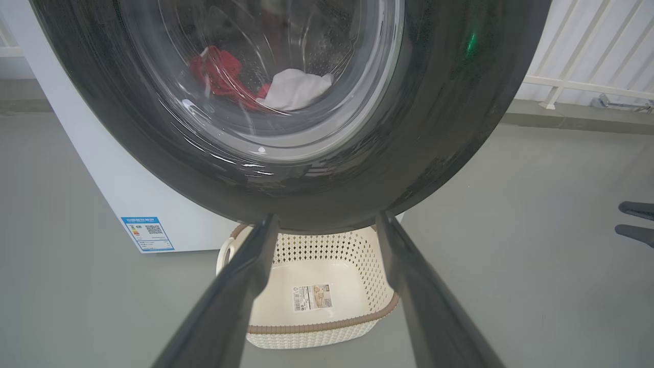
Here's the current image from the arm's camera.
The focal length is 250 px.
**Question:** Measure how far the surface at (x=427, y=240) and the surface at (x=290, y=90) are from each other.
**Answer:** approx. 19.7 inches

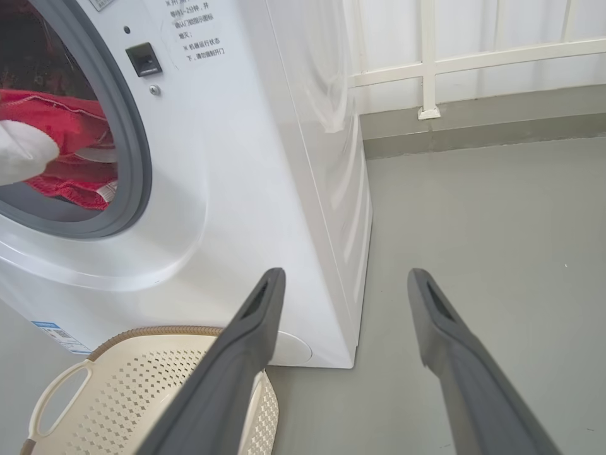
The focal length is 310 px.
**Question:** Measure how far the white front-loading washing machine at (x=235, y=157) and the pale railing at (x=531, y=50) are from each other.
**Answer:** approx. 37.3 inches

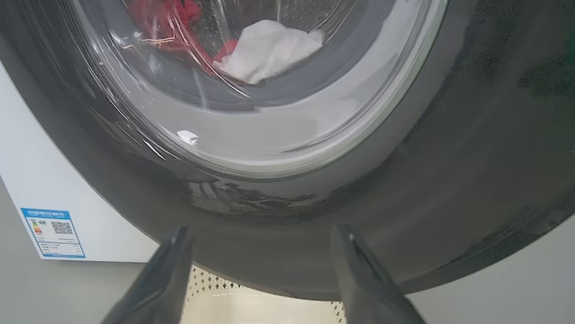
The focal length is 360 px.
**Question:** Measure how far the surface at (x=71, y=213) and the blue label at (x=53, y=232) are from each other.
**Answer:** approx. 2.4 inches

